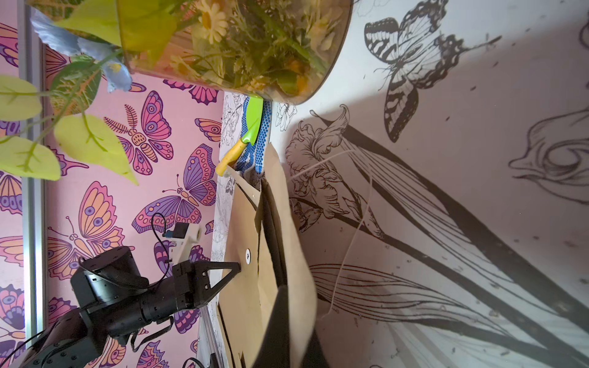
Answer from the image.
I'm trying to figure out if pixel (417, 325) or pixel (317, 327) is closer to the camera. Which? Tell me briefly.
Pixel (417, 325), by the look of it.
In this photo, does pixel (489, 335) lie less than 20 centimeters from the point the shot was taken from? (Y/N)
Y.
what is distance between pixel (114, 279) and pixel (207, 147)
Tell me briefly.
Close to 42.6 centimeters.
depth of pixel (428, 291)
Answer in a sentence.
It's roughly 12.4 centimeters from the lens.
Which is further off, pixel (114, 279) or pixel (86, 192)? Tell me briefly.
pixel (86, 192)
